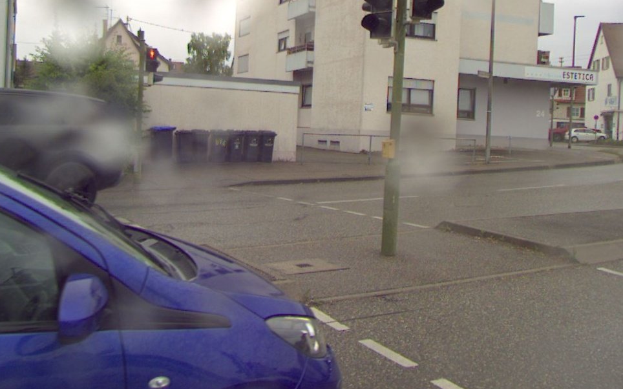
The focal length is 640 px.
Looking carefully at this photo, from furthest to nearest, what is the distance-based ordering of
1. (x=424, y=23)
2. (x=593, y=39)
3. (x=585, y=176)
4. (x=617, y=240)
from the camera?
(x=593, y=39) > (x=424, y=23) > (x=585, y=176) > (x=617, y=240)

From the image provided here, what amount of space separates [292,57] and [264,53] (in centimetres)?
529

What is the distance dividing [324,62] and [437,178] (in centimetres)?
1595

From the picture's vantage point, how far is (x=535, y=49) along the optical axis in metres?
34.9

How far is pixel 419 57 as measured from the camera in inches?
1163

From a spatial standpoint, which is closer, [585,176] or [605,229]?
[605,229]

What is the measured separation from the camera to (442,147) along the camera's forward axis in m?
29.7

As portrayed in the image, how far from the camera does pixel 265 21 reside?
3810cm

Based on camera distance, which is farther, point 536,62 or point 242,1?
point 242,1

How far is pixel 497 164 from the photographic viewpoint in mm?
21230

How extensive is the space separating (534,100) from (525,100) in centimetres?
62

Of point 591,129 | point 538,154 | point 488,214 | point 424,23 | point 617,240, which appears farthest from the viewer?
point 591,129

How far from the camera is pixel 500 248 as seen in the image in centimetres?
761

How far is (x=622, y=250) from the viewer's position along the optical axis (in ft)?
26.4

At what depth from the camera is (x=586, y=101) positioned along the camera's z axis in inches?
3090

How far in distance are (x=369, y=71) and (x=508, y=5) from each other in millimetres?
10079

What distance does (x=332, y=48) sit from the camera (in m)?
30.4

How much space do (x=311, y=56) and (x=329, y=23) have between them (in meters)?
2.18

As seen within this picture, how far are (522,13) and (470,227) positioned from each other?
28471 millimetres

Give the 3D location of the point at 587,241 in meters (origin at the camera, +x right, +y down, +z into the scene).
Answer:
(3.13, 0.48, 7.93)

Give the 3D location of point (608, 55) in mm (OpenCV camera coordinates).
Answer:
(31222, -14470, 71257)

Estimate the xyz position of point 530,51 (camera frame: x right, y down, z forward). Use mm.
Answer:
(11361, -7290, 34580)

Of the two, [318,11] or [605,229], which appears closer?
[605,229]
